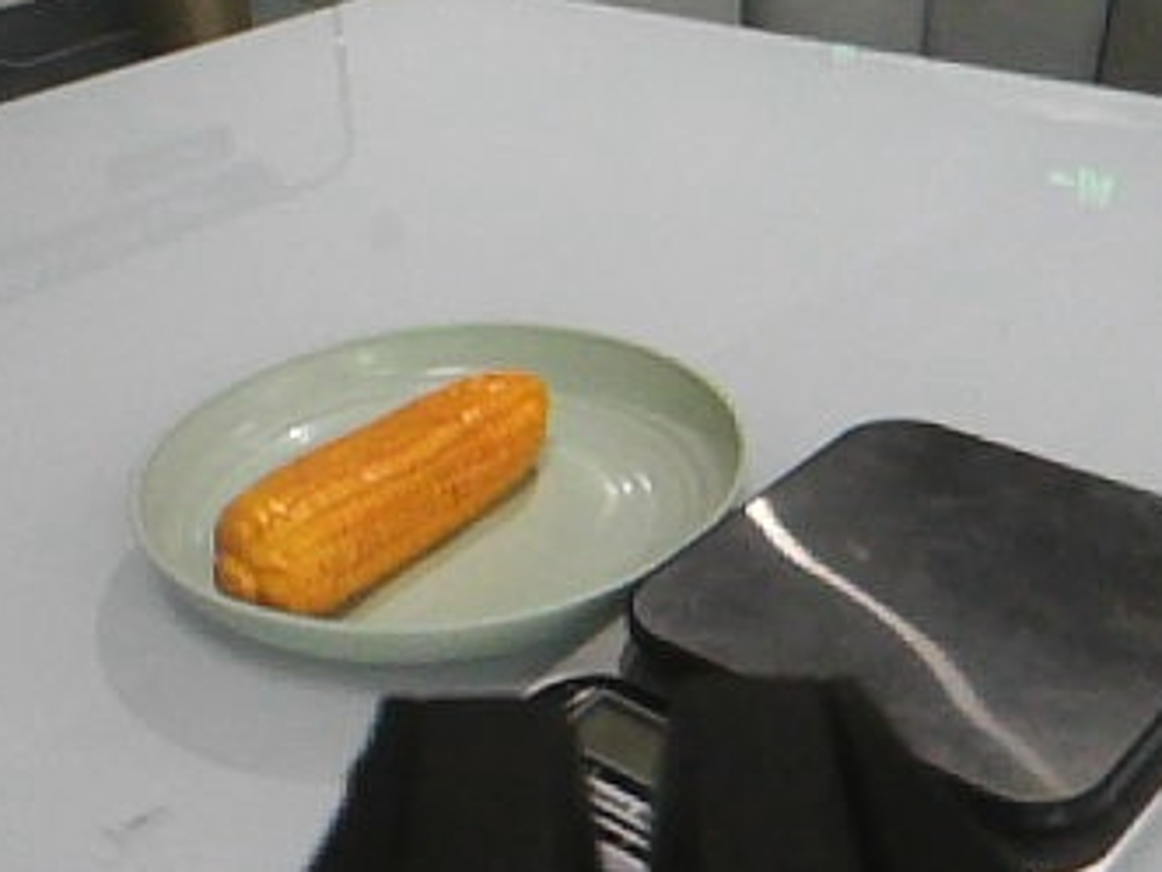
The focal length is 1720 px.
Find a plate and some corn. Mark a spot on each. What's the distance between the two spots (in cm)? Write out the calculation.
Plate: at (638, 471), depth ≈ 57.9 cm
Corn: at (351, 513), depth ≈ 50.8 cm
Difference in the image plane ≈ 8.7 cm
Depth difference = 57.9 - 50.8 = 7.1 cm
Total distance = sqrt(difference in the image plane^2 + depth difference^2) = sqrt(8.7^2 + 7.1^2) = 11.2 cm
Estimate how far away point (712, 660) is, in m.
0.437
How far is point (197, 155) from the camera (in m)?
0.931
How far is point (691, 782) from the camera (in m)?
0.098
